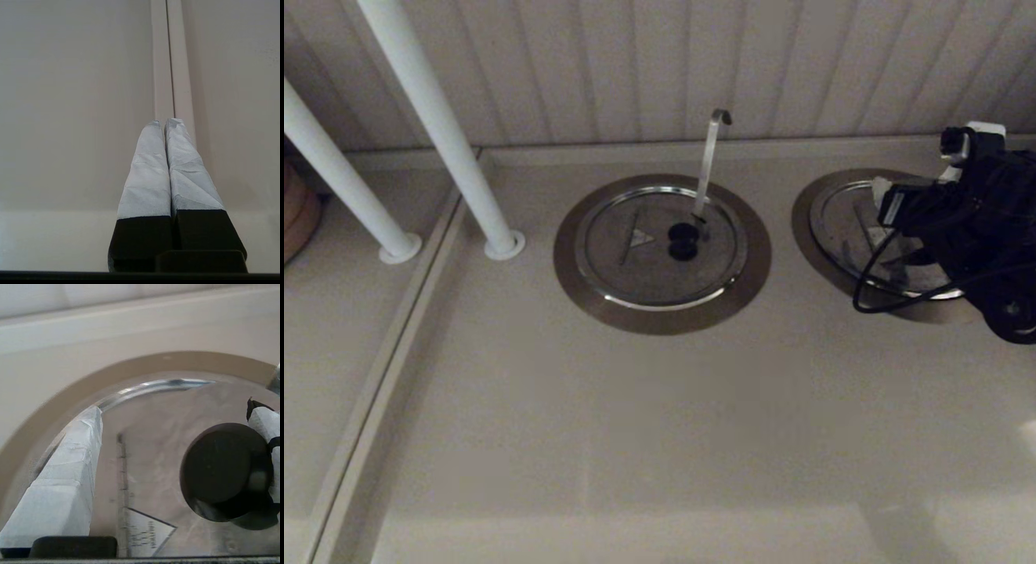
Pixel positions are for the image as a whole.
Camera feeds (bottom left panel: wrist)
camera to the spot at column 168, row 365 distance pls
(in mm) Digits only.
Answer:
218
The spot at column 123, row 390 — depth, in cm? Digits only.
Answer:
20.6
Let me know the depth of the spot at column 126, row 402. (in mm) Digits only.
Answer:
203
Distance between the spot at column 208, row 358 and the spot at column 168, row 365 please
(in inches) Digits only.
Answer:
1.4
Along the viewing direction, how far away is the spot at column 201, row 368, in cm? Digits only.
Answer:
21.3
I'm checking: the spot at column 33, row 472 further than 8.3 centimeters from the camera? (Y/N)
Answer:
Y
